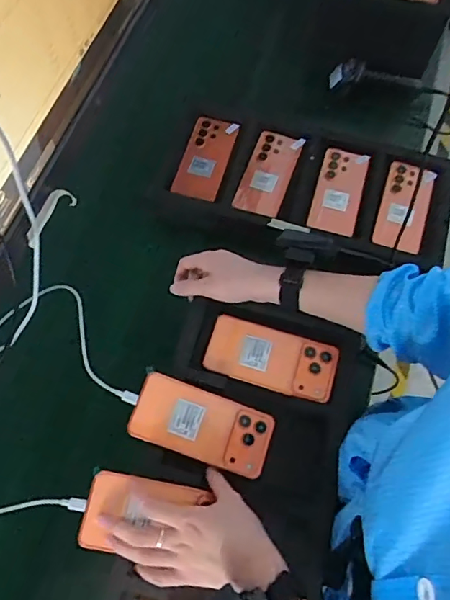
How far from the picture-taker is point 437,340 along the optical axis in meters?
0.490

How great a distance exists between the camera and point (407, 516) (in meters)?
0.386

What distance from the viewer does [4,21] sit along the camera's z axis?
0.273m

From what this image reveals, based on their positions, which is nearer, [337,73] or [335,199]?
[335,199]

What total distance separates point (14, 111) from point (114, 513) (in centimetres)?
40.9

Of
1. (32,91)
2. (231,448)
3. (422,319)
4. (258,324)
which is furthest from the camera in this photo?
(258,324)

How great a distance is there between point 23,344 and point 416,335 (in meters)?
0.435

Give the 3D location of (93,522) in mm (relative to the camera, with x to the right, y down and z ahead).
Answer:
(-137, 233, 521)

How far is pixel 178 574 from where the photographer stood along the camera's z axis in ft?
1.644

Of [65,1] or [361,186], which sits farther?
[361,186]

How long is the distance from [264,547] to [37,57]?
17.85 inches

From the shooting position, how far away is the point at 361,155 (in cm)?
82.0

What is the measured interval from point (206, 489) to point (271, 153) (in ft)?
1.770

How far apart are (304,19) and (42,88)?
708 millimetres

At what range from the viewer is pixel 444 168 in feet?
2.534

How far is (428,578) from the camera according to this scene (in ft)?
1.168

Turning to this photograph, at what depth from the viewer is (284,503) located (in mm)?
563

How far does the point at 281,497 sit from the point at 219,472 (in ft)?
0.251

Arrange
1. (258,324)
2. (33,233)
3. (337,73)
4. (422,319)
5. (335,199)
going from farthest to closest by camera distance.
(337,73)
(335,199)
(258,324)
(422,319)
(33,233)

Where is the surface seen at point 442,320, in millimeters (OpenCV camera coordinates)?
(211, 19, 476)

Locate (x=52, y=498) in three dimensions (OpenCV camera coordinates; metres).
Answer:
(-0.184, 0.213, 0.531)

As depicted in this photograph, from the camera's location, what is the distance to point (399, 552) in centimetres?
38.7

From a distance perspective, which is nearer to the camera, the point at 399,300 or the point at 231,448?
the point at 399,300
